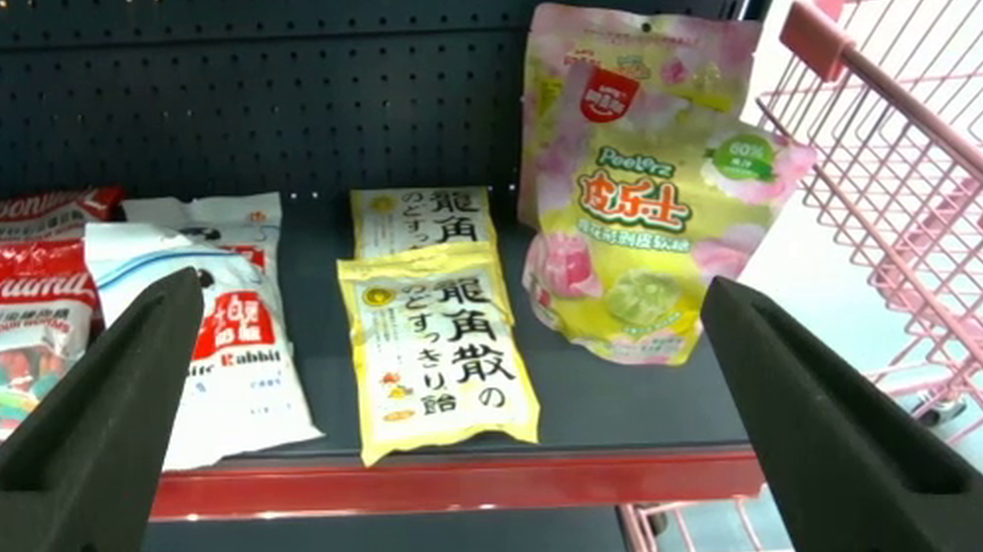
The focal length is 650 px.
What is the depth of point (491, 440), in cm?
43.8
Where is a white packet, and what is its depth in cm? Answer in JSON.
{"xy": [244, 404], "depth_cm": 42.0}
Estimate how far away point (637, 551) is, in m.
0.719
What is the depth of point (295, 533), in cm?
75.2
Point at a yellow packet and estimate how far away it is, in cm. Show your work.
Location: (442, 374)
Edge pixels: (355, 361), (512, 340)
Size in pixels = √((512 - 355)² + (361 - 340)²) = 158 px
Physical size ≈ 11.4 cm
Depth = focal length × physical size / size in pixels = 650 × 11.4 / 158 = 46.9 cm
